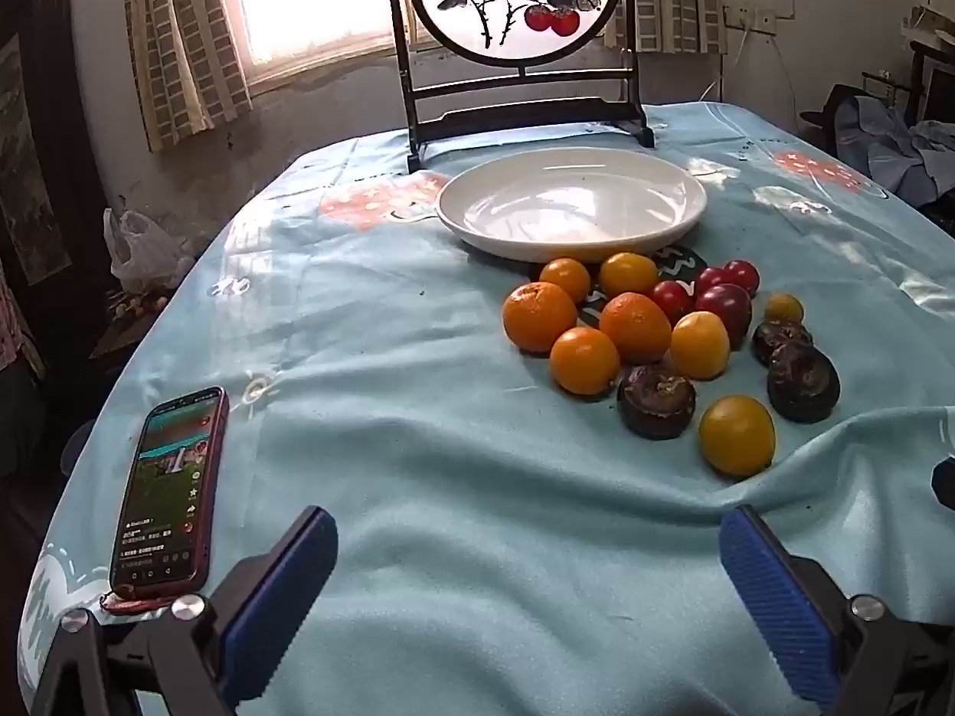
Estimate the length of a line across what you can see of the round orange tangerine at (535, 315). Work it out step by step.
Real size ≈ 4.5 cm
Edges: (511, 341), (562, 289)
Size in pixels = √((562 − 511)² + (341 − 289)²) = 73 px
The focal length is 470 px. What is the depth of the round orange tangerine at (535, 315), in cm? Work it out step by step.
Depth = focal length × real size / size in pixels = 470 × 4.5 / 73 = 29.0 cm
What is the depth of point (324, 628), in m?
0.165
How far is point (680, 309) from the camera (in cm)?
29.6
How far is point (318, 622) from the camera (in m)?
0.168
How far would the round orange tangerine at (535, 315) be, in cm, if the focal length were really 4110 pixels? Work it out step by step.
Depth = focal length × real size / size in pixels = 4110 × 4.5 / 73 = 253.4 cm
